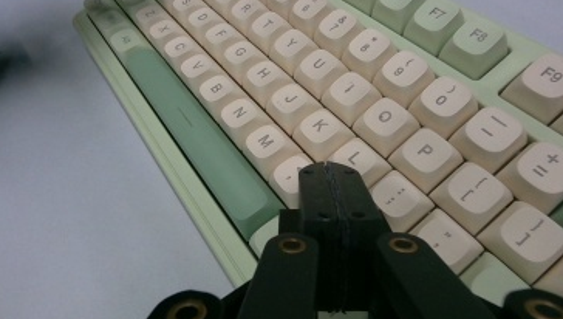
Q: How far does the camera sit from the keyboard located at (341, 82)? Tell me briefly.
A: Depth: 13.2 centimetres.
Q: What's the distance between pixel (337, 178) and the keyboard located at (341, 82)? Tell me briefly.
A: The distance is about 5.1 centimetres.
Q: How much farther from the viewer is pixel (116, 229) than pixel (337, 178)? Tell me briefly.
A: 6.2 centimetres.
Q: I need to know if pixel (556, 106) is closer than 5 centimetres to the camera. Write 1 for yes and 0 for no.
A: 0
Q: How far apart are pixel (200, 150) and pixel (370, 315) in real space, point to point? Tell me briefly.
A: Somewhere around 8.9 centimetres.
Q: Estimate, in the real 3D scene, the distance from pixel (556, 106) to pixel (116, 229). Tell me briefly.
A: ~17.9 centimetres
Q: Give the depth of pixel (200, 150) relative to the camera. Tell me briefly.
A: 13.4 centimetres, roughly.
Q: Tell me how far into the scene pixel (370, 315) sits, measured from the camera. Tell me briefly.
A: Maybe 7.2 centimetres.
